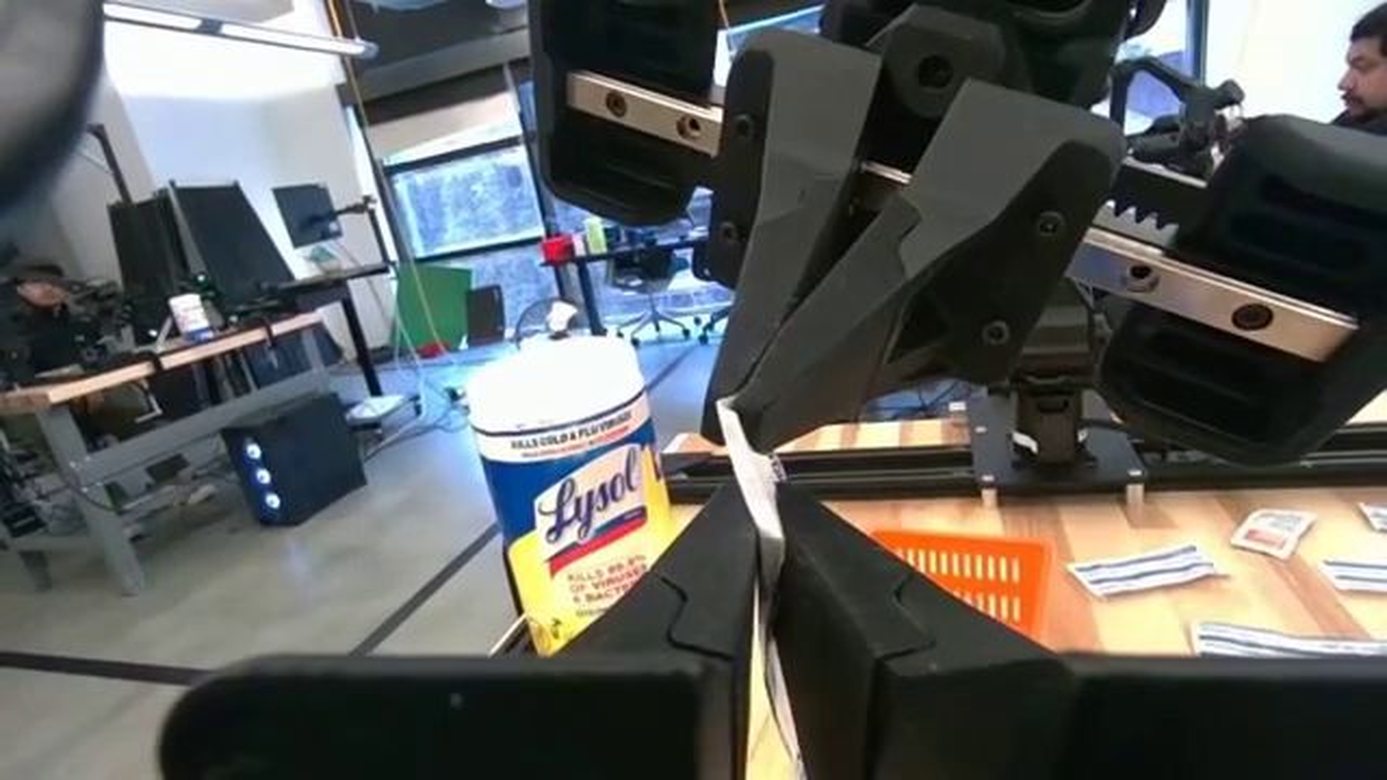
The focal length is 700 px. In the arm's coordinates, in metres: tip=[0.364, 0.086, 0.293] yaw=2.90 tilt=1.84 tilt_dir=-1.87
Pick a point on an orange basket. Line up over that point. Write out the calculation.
Orange basket: pixel (989, 570)
Where the gripper would land: (762, 518)
Gap right in the picture ≈ 0.146 m
Gap up in the picture ≈ 0.320 m (as if seen from straight overhead; perspective puts the point's pixel below the landing spot)
Picture right, in the arm's axes = (cos(yaw), sin(yaw)) = (cos(2.90), sin(2.90)) = (-0.971, 0.239)
Picture up, in the arm's axes = (-sin(yaw), cos(yaw)) = (-0.239, -0.971)
Move = gap right × picture right + gap up × picture up = 0.146 × (-0.971, 0.239) + 0.320 × (-0.239, -0.971) = (-0.218, -0.276) m
Goal = tip + move = (0.364, 0.086) + (-0.218, -0.276) = (0.146, -0.190) m
Length of the move = √((-0.218)² + (-0.276)²) = 0.352 m
Lined up before the move (within 0.02 m)? 0.352 ≥ 0.02, so no
